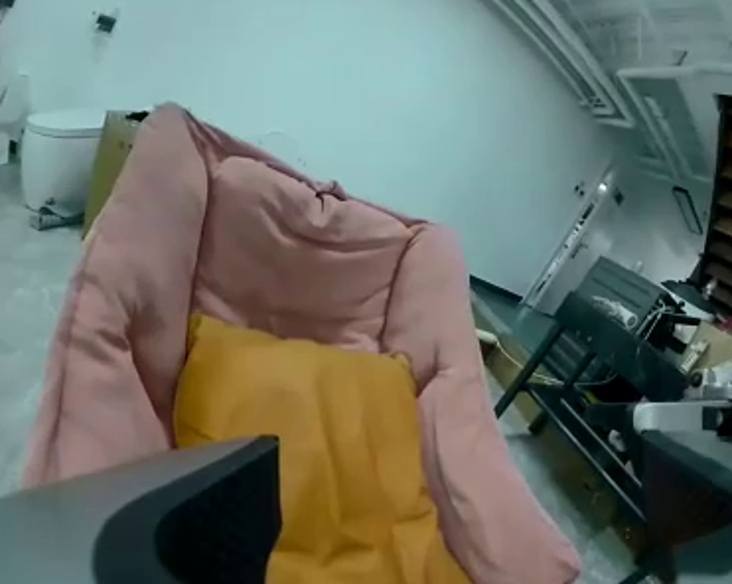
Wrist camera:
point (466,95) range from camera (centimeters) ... 198.3
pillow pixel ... (332,527)
